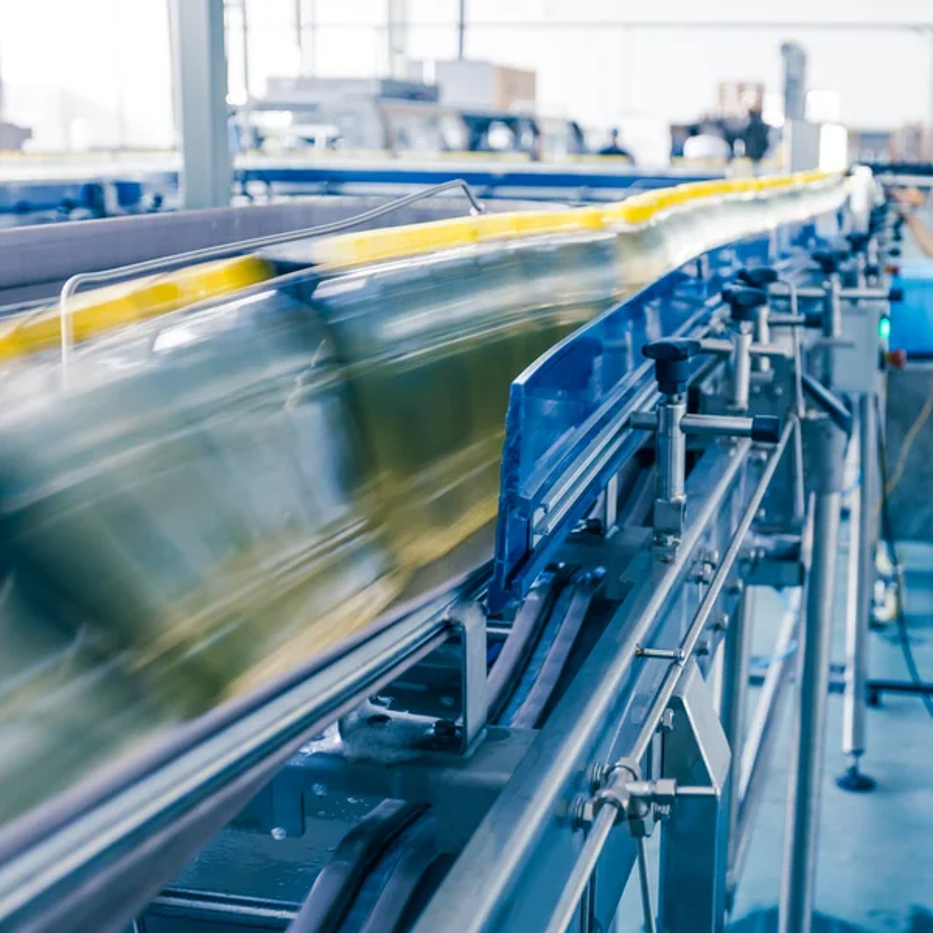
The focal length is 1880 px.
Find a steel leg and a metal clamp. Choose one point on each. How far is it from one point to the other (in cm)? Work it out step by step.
Steel leg: pixel (859, 597), depth ~ 393.0 cm
Metal clamp: pixel (677, 433), depth ~ 172.3 cm
Gap in the image plane ~ 69.8 cm
Depth gap = 393.0 - 172.3 = 220.7 cm
Total distance = sqrt(gap in the image plane**2 + depth gap**2) = sqrt(69.8**2 + 220.7**2) = 231.5 cm
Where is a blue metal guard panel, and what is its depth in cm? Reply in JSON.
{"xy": [588, 415], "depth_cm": 167.9}
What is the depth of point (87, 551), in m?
1.167
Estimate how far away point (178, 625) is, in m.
1.204
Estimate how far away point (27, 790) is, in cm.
110.1
